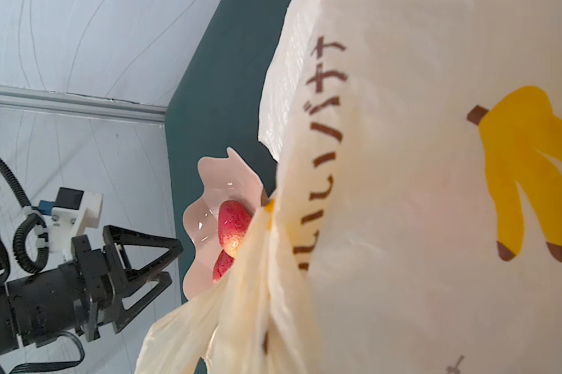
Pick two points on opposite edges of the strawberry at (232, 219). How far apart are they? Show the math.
Real size: about 6.0 cm
Endpoints: (222, 247), (239, 202)
Size in the image = sqrt((239 - 222)^2 + (247 - 202)^2) = 48 px
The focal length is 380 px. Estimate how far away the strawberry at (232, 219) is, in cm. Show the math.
Distance from the camera = focal length * real size / size in the image = 380 * 6.0 / 48 = 47.5 cm
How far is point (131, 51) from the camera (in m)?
0.737
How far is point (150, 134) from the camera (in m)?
0.906
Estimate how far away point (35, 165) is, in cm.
77.2
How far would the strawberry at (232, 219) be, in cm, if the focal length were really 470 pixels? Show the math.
Distance from the camera = focal length * real size / size in the image = 470 * 6.0 / 48 = 58.8 cm
